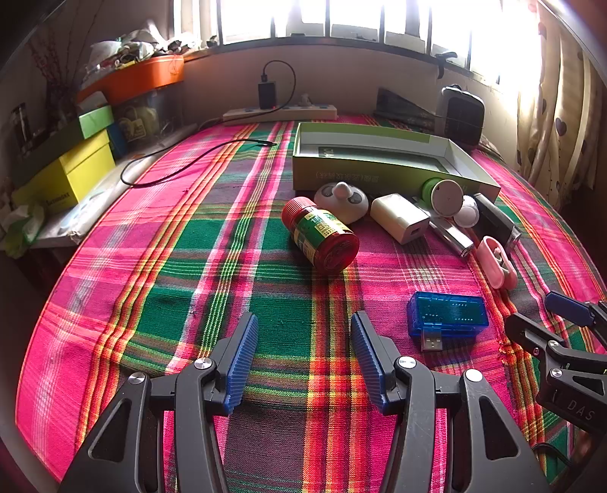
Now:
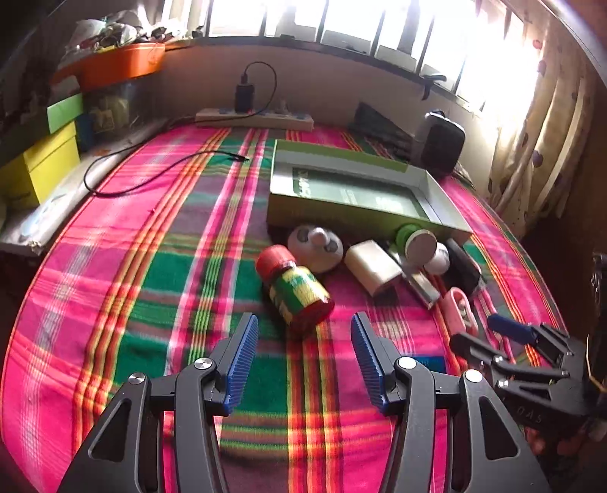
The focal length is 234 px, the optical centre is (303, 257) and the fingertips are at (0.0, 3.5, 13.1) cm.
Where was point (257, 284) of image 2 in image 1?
[285, 236]
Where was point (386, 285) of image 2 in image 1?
[413, 232]
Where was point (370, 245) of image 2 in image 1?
[395, 197]
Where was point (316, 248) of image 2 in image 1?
[340, 200]
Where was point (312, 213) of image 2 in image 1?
[336, 173]
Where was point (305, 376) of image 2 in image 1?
[330, 317]
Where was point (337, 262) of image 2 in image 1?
[363, 214]
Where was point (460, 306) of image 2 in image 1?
[496, 254]
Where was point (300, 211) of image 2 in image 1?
[324, 172]
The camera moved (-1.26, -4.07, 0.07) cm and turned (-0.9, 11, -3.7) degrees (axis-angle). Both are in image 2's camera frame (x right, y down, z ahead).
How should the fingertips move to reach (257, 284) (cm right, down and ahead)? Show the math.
Same point in image 1: (285, 236)
Lens distortion: small
Without the rotation = (285, 236) rotated by (0.9, -11, 3.7) degrees = (240, 229)
Disparity in y = 229 − 284 = -55 px
Pixels from centre = 229 − 257 = -28 px
Depth = (focal length × move down − pixels from centre × move ahead) ÷ disparity = (234 × (-4.07) − (-28) × 0.07) ÷ (-55) = (-952.38 − (-1.96)) ÷ (-55) = -950.42 ÷ (-55) = 17.3 cm
Right of the camera = (x − centre x) × depth ÷ focal length = (257 − 303) × 17.3 ÷ 234 = -3.4 cm
Down from the camera = (y − centre y) × depth ÷ focal length = (284 − 257) × 17.3 ÷ 234 = 2.0 cm
Offset = (right, down, depth) − fingertips = (-3.4, 2.0, 17.3) − (0.0, 3.5, 13.1) = (-3.4, -1.5, 4.2) cm
Would closing now pinch that exact spot? no
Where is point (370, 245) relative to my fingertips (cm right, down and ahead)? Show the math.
Same point in image 1: (395, 197)
Lens distortion: too large to triangulate
Depth ≈ 19.5 cm
Right of the camera ≈ 5.8 cm
Down from the camera ≈ -1.1 cm
Offset = (right, down, depth) − fingertips = (5.8, -1.1, 19.5) − (0.0, 3.5, 13.1) = (5.8, -4.6, 6.4) cm
Would closing now pinch that exact spot? no
